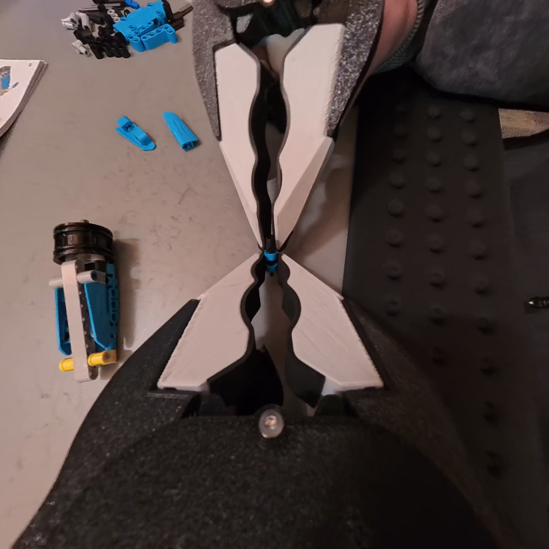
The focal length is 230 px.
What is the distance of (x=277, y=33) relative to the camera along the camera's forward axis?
0.116m

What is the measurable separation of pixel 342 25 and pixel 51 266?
22.2 cm

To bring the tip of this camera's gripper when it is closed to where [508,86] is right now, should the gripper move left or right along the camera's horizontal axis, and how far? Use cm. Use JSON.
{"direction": "right", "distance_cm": 16.0}

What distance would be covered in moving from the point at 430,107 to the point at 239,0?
14.9 centimetres

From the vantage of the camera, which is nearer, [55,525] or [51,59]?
[55,525]

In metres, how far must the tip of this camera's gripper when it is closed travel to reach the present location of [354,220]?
0.060

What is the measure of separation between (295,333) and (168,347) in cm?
4.1

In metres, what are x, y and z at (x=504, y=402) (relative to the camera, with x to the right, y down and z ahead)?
(0.115, 0.064, 0.115)

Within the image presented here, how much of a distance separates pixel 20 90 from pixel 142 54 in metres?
0.114

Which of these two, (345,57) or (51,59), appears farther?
(51,59)

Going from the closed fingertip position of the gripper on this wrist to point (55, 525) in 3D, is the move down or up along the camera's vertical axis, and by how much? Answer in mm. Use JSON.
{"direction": "down", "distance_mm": 59}

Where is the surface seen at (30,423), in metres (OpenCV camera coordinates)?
(-0.145, 0.088, 0.137)

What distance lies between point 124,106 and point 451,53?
25.8 centimetres

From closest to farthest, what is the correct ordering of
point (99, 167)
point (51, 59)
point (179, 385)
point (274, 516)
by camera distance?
point (274, 516) < point (179, 385) < point (99, 167) < point (51, 59)

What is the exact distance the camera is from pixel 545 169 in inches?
5.69

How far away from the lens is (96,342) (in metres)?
0.133

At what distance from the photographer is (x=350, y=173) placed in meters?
0.180

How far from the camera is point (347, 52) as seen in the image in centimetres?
9.5

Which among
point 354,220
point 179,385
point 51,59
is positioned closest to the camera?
point 179,385

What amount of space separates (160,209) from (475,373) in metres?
0.224

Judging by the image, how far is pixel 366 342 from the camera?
7.5 cm

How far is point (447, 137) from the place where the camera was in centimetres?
16.2

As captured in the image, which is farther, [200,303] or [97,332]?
[97,332]

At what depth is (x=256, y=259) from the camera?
0.398 feet

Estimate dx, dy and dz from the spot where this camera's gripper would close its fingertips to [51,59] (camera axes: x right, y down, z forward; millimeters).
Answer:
(-219, -197, 74)

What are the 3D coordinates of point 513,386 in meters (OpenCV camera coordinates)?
(0.121, 0.057, 0.116)

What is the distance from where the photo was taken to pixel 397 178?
0.156 meters
